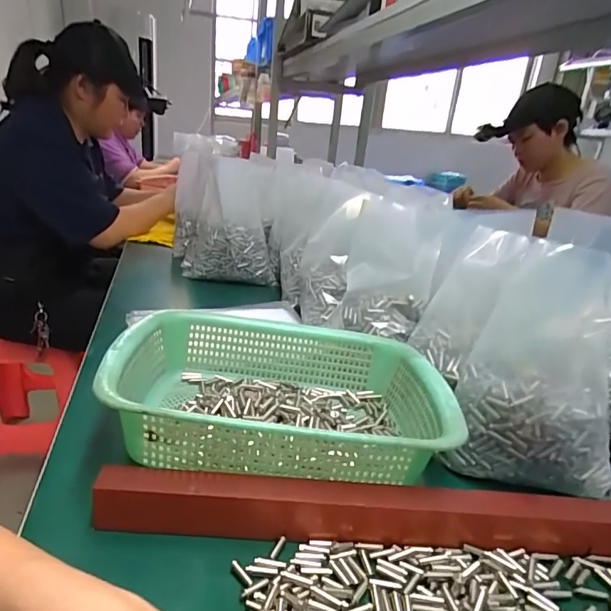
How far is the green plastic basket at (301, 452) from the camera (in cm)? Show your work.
Edges: (92, 384), (461, 409)
Real size ≈ 35.6 cm
Size in pixels = sqrt((461 - 92)^2 + (409 - 384)^2) = 370 px
Focal length ≈ 470 px
Distance from the camera = focal length * real size / size in pixels = 470 * 35.6 / 370 = 45.2 cm
